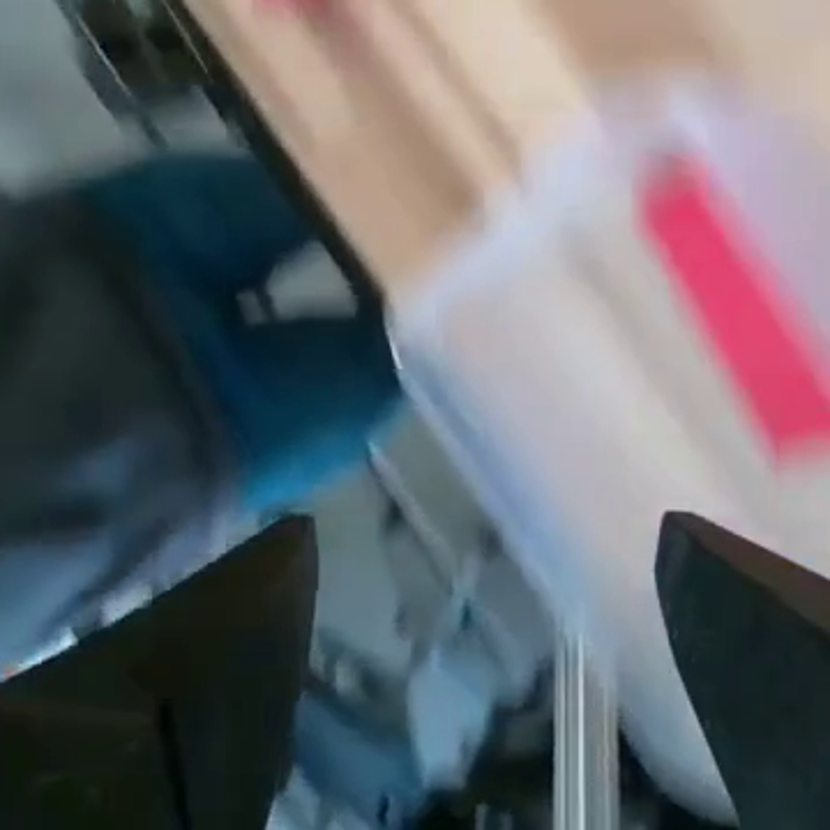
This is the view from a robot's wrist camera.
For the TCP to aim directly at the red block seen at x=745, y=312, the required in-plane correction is 91 mm to the right and 5 mm up.
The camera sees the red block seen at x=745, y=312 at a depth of 232 mm.
